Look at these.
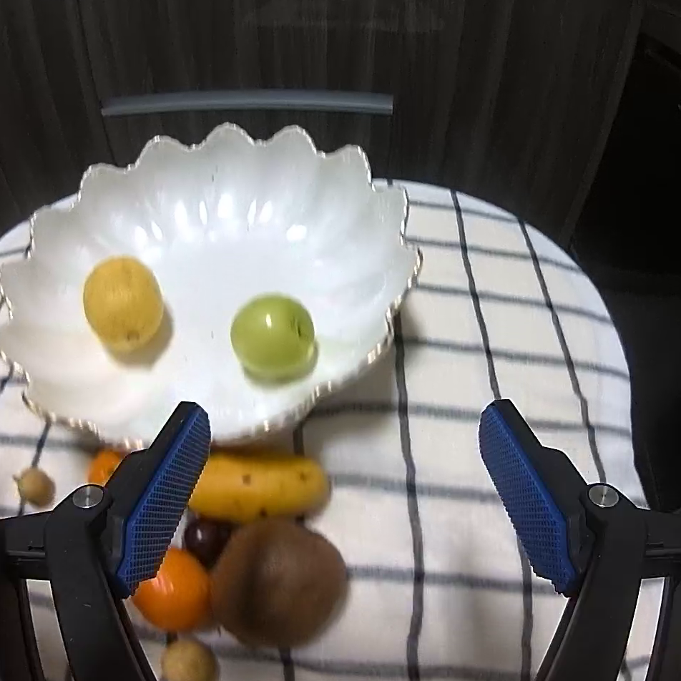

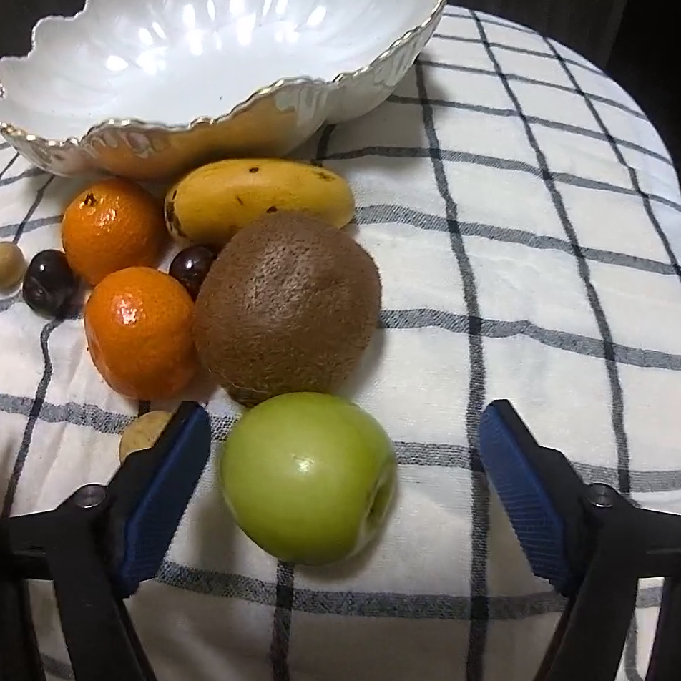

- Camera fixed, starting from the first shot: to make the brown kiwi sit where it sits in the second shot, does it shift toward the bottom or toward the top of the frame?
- toward the top
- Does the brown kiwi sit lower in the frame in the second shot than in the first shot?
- no
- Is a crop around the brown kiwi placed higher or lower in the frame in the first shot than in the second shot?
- lower
